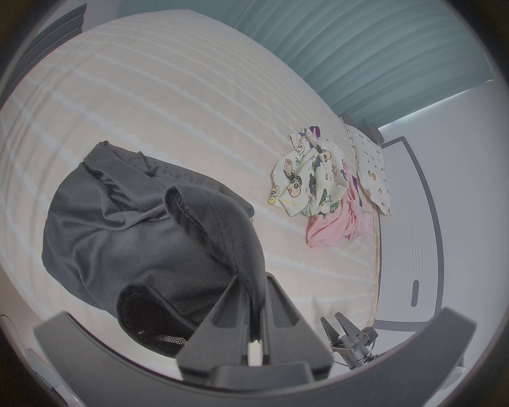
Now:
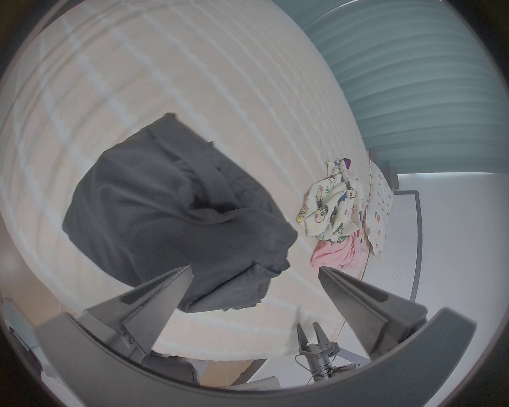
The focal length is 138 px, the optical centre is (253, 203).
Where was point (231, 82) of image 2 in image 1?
[156, 95]
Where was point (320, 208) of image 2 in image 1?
[292, 181]
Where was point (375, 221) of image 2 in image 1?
[371, 179]
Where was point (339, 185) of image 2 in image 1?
[309, 152]
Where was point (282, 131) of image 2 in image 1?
[223, 120]
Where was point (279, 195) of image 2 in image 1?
[237, 181]
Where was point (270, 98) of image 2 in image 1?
[201, 95]
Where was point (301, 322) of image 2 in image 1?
[324, 314]
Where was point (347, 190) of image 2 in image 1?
[319, 153]
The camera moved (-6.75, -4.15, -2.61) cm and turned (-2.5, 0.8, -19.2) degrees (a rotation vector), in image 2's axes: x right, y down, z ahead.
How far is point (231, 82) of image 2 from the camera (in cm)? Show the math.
In image 1: (156, 95)
Lens distortion: too large to triangulate
Estimated depth ≈ 19.9 cm
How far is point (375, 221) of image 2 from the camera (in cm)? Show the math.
In image 1: (371, 179)
Lens distortion: too large to triangulate
Estimated depth ≈ 70.5 cm
